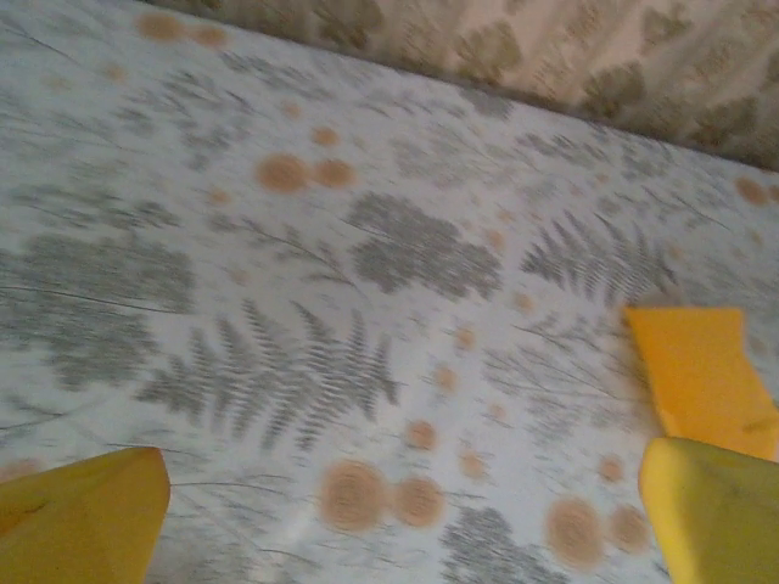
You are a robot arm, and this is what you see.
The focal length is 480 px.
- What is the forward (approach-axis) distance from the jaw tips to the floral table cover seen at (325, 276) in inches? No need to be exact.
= 10
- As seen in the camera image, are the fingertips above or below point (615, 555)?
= Above
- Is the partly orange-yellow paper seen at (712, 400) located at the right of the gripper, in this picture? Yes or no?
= Yes
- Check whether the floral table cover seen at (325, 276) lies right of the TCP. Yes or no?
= No
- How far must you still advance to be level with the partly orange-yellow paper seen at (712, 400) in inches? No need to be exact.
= 8
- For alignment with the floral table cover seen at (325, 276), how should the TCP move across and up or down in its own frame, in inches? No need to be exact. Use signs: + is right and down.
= [-2, 3]
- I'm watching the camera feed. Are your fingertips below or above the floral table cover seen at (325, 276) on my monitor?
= Below
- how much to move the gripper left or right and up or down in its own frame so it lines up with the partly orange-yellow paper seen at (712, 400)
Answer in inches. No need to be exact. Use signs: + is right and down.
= [9, 6]
